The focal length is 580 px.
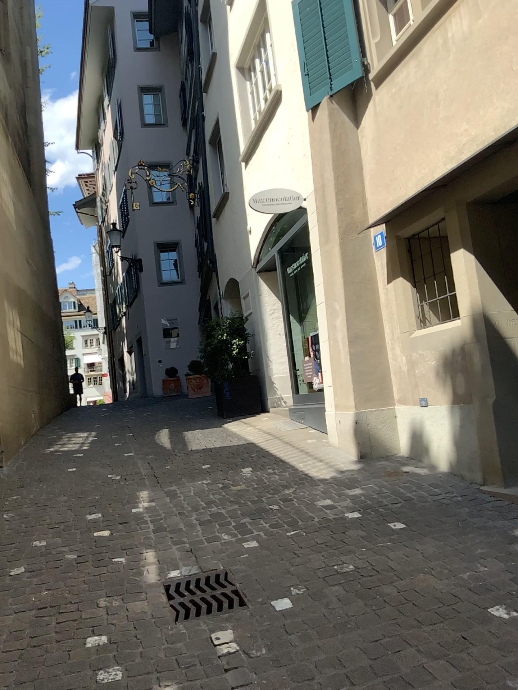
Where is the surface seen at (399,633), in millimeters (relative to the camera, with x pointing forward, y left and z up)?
(2439, -591, -1233)

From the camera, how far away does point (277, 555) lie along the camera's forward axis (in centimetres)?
339

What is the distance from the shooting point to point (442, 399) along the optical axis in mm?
4734

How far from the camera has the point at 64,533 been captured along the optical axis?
13.1 feet

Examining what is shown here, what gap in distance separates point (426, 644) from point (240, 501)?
2.27 meters

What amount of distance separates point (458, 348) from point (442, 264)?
757 mm

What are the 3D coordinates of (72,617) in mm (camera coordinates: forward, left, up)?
(2818, 917, -1345)

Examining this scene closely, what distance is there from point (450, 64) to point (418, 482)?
3.22m

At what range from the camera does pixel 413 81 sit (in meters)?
4.90

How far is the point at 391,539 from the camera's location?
344 cm

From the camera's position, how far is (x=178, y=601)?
2.94 metres

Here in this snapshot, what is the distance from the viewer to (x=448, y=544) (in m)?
3.28

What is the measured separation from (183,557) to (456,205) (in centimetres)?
326

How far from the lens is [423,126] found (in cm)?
470

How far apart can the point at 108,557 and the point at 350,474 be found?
2244mm

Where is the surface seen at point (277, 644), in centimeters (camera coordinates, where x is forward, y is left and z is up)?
(248, -8, -130)

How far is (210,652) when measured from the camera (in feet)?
8.08
